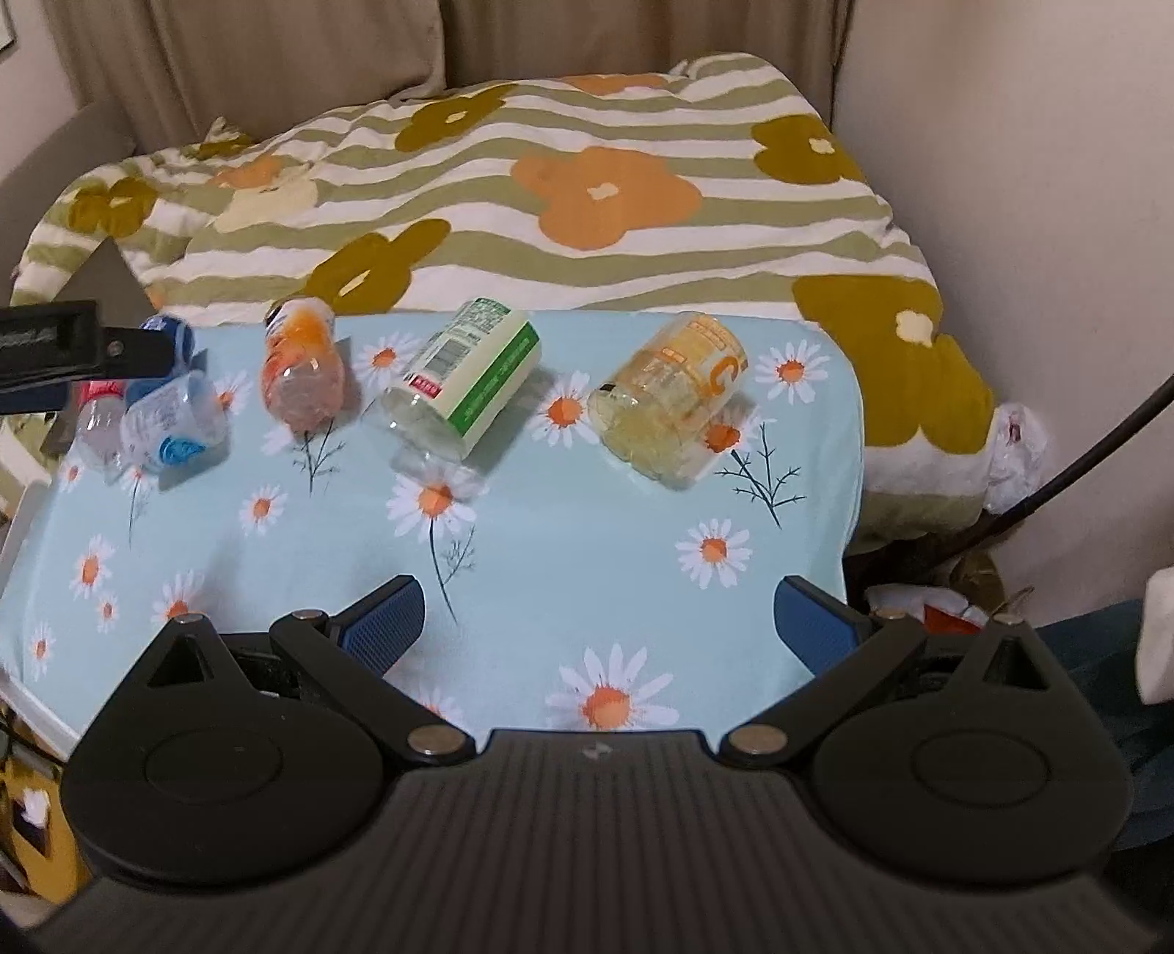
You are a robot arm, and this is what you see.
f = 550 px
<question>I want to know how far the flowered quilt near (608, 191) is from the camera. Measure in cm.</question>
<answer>About 76.3 cm from the camera.</answer>
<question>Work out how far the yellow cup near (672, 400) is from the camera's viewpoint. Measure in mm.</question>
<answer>That's 273 mm.</answer>
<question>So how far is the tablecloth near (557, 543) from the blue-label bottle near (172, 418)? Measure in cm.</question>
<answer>My estimate is 28.3 cm.</answer>
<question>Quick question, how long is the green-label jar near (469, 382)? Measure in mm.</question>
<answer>I'd say 99 mm.</answer>
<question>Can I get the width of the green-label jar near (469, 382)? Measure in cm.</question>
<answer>I'd put it at 5.6 cm.</answer>
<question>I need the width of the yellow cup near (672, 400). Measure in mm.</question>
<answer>Looks like 53 mm.</answer>
